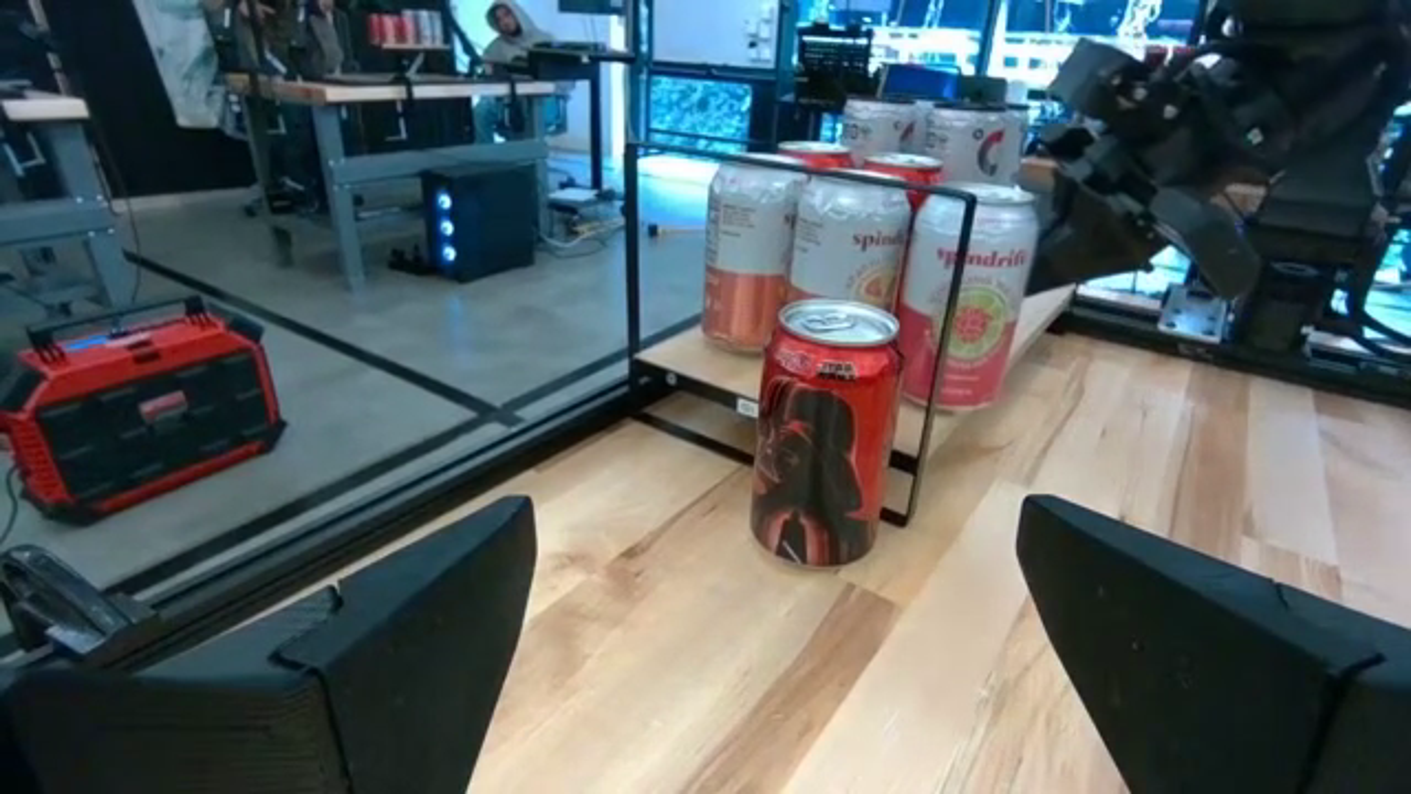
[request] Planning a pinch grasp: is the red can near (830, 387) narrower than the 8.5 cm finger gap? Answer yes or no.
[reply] Yes
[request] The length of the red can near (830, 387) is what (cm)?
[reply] 12.7 cm
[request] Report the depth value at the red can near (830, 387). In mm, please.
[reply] 304 mm
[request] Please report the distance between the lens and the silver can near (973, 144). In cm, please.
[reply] 49.4 cm
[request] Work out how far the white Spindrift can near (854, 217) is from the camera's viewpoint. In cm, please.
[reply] 38.5 cm
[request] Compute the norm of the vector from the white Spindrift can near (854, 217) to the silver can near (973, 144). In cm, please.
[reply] 17.1 cm
